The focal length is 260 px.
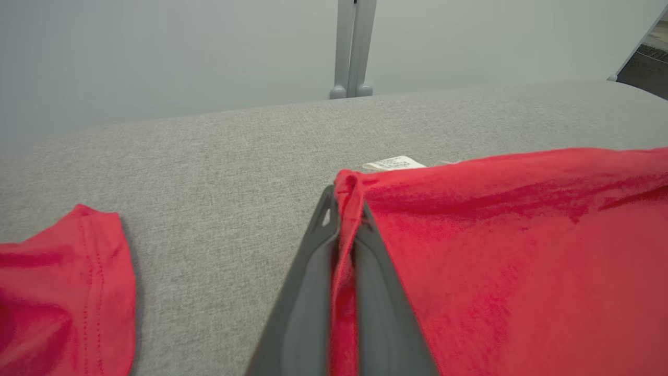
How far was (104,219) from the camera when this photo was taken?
14.3 centimetres

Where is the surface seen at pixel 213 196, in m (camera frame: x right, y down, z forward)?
(-0.082, 0.011, 0.173)

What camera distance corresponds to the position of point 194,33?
439 millimetres

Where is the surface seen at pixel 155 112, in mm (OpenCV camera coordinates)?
(-363, -140, 515)

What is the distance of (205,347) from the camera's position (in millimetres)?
113

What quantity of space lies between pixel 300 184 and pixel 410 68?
547mm

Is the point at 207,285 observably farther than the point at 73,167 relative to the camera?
No

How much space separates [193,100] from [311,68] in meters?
0.26

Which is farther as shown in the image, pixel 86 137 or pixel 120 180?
pixel 86 137

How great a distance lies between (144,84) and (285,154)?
17.52 inches

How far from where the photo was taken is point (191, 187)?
0.585ft

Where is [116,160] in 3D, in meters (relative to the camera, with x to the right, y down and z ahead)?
(-0.173, -0.016, 0.199)

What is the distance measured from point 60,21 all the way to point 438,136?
0.58 m

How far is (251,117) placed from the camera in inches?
10.15

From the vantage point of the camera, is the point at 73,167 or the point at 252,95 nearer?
the point at 73,167

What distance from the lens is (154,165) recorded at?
0.19 m

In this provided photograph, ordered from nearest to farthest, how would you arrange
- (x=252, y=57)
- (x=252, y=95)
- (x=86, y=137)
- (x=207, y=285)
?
(x=207, y=285) → (x=86, y=137) → (x=252, y=57) → (x=252, y=95)

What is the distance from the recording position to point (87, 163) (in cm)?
19.7

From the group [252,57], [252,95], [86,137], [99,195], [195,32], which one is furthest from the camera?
[252,95]

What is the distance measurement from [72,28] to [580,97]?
777 mm

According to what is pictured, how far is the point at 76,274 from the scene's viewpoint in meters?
0.12

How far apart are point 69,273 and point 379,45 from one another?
59.6 centimetres

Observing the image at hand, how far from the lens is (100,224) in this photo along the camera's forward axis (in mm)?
139
